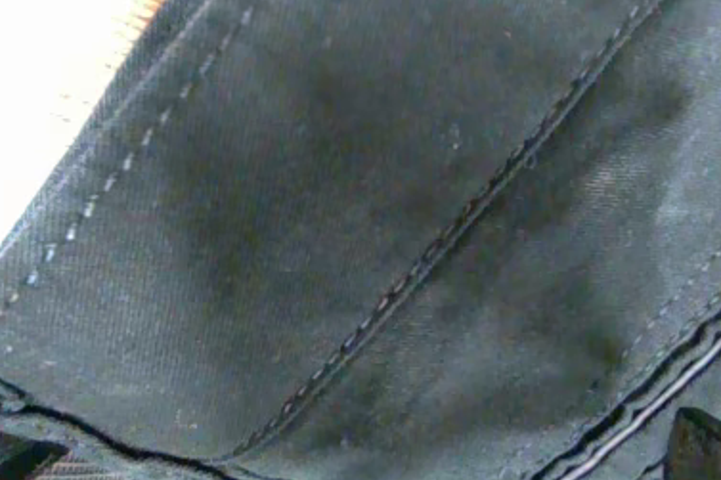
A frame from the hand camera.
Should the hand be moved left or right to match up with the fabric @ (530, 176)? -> right
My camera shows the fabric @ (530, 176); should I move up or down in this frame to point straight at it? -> up
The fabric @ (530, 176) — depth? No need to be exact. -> 9 centimetres
